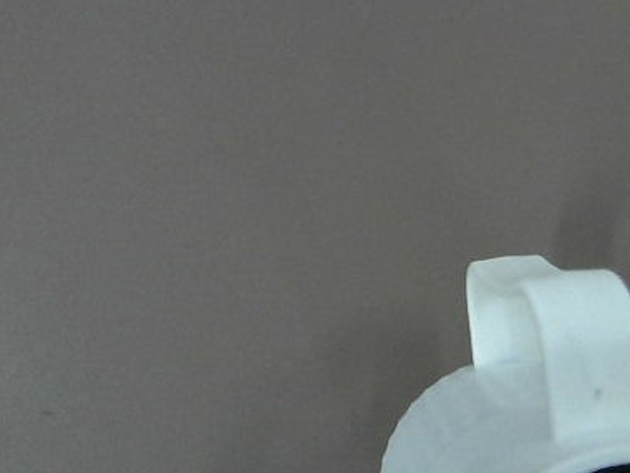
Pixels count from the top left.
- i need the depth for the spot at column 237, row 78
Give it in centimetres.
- Roughly 24.2 centimetres from the viewpoint.
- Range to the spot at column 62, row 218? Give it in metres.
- It's about 0.253 metres away.
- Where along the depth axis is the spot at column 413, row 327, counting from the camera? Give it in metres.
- 0.240 metres from the camera.
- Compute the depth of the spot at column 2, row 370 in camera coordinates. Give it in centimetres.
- Depth: 25.9 centimetres.
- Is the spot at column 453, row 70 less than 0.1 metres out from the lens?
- no
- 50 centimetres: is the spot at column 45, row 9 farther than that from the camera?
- no
